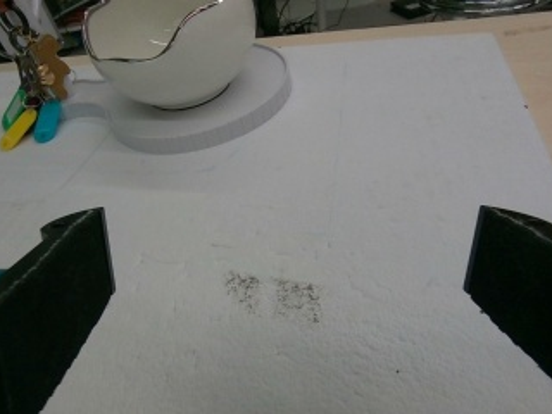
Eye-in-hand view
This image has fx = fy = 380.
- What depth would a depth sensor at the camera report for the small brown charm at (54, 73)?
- about 33.2 cm
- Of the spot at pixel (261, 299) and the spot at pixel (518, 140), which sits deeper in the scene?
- the spot at pixel (518, 140)
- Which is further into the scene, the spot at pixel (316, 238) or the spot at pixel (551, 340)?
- the spot at pixel (316, 238)
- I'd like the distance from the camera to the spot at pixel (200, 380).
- about 16.2 cm
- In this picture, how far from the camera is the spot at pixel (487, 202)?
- about 21.3 cm
